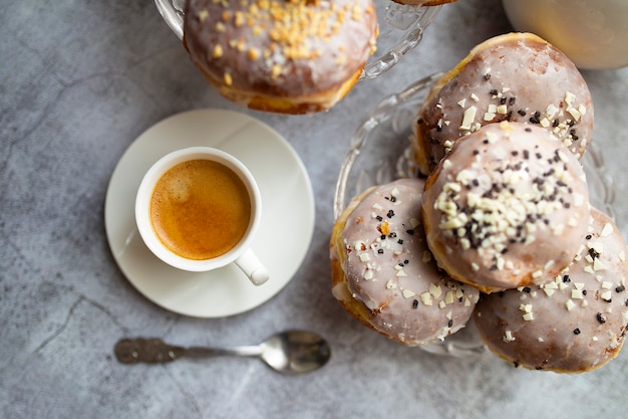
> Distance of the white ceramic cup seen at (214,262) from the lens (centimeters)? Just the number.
50.6
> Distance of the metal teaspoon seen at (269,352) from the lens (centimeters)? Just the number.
54.1
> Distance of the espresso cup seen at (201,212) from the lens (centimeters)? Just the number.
52.6
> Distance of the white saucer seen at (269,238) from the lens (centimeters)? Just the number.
54.0
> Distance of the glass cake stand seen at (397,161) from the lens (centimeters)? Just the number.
54.0
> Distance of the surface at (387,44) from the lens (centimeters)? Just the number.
52.2
